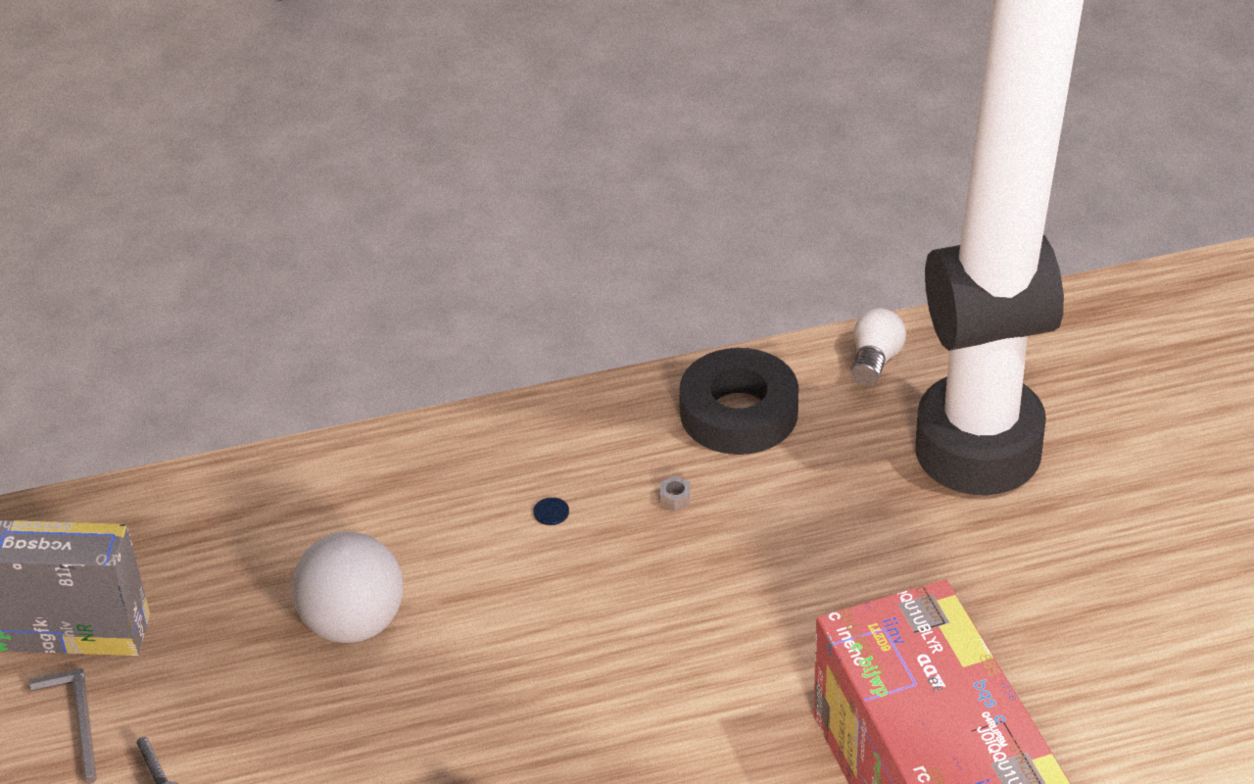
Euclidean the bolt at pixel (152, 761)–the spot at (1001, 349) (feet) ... 1.6
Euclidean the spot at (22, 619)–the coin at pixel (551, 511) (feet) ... 0.9
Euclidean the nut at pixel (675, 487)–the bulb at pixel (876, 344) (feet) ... 0.5
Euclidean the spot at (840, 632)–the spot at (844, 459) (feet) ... 0.7
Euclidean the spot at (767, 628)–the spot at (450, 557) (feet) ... 0.6
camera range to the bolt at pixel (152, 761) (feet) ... 3.9
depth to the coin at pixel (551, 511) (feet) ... 4.3
